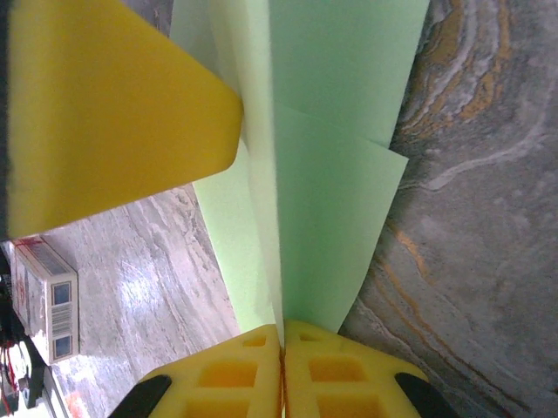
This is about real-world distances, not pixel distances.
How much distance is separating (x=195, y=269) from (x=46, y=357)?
0.535ft

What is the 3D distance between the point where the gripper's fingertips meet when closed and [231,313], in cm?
2.7

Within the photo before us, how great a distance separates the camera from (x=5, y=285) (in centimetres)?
35.0

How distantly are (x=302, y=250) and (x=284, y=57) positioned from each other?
0.046 meters

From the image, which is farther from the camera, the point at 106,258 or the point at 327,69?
the point at 106,258

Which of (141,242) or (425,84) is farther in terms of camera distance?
(141,242)

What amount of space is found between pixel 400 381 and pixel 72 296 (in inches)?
8.58

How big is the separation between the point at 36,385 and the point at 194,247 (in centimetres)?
29.6

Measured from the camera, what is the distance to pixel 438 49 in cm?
6.5

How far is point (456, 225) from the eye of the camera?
0.065m

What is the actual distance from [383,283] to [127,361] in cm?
15.5

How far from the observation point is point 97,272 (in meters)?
0.193

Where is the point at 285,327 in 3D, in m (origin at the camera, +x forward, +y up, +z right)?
(0.085, -0.030, 0.001)

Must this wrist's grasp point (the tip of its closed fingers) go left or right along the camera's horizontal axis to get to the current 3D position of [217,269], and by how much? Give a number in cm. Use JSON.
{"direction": "left", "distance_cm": 2.3}

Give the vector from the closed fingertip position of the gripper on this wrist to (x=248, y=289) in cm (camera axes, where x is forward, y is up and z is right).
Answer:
(1.3, 1.0, -1.1)

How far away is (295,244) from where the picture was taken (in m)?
0.085

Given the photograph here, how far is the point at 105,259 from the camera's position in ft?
0.602

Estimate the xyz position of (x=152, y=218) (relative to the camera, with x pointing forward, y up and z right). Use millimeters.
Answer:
(145, -4, -55)

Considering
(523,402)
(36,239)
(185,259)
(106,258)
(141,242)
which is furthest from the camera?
(36,239)

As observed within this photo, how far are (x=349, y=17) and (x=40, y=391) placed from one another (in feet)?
1.291

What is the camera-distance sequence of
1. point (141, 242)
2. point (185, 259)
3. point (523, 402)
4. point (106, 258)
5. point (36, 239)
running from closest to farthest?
point (523, 402) → point (185, 259) → point (141, 242) → point (106, 258) → point (36, 239)

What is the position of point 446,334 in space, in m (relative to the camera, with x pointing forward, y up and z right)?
(0.068, -0.025, 0.034)

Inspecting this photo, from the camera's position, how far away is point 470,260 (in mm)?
64

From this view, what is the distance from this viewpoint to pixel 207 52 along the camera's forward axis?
10.8cm

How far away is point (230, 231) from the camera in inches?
4.26

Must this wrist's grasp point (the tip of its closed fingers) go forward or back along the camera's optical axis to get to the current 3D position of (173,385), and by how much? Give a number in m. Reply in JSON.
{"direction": "back", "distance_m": 0.032}

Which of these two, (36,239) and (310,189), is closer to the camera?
(310,189)
